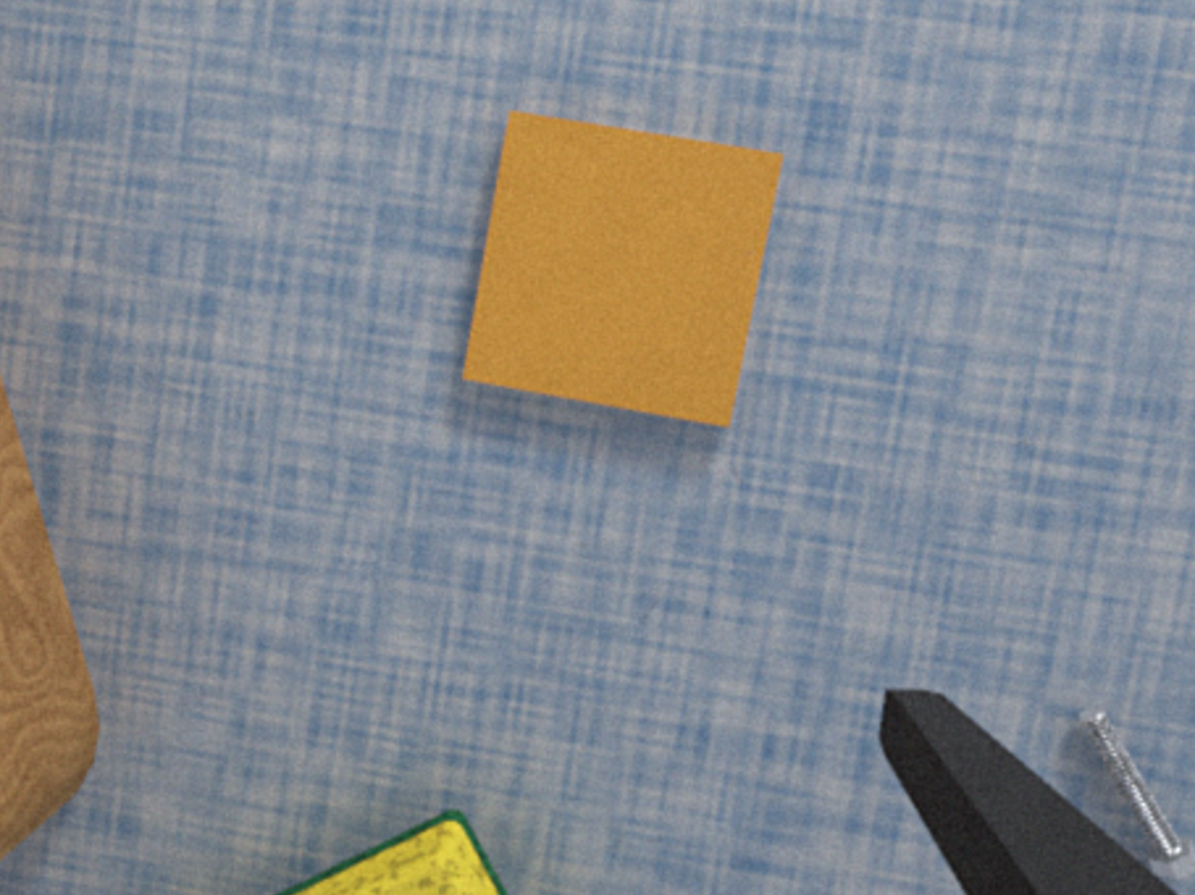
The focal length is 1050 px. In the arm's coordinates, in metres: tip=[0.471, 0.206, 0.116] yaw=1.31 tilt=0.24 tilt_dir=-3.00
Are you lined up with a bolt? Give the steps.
Bolt: at (1141, 801)
Going straight down, the gripper lands at: (511, 468)
Offset right in the picture ≈ 0.152 m
Offset up in the picture ≈ -0.074 m
Picture right, in the arm's axes = (cos(yaw), sin(yaw)) = (cos(1.31), sin(1.31)) = (0.258, 0.966)
Picture up, in the arm's axes = (-sin(yaw), cos(yaw)) = (-0.966, 0.258)
Move = offset right × picture right + offset up × picture up = 0.152 × (0.258, 0.966) + (-0.074) × (-0.966, 0.258) = (0.111, 0.128) m
Target = tip + move = (0.471, 0.206) + (0.111, 0.128) = (0.582, 0.334) m
Length of the move = √(0.111² + 0.128²) = 0.169 m
Lined up (within 0.02 m)? 0.169 ≥ 0.02, so no
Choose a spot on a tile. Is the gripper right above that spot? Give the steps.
Tile: at (621, 266)
Going straight down, the gripper lands at: (511, 468)
Offset right in the picture ≈ 0.026 m
Offset up in the picture ≈ 0.050 m
Picture right, in the arm's axes = (cos(yaw), sin(yaw)) = (cos(1.31), sin(1.31)) = (0.258, 0.966)
Picture up, in the arm's axes = (-sin(yaw), cos(yaw)) = (-0.966, 0.258)
Move = offset right × picture right + offset up × picture up = 0.026 × (0.258, 0.966) + 0.050 × (-0.966, 0.258) = (-0.042, 0.038) m
Target = tip + move = (0.471, 0.206) + (-0.042, 0.038) = (0.429, 0.244) m
Length of the move = √((-0.042)² + 0.038²) = 0.057 m
Lined up (within 0.02 m)? 0.057 ≥ 0.02, so no
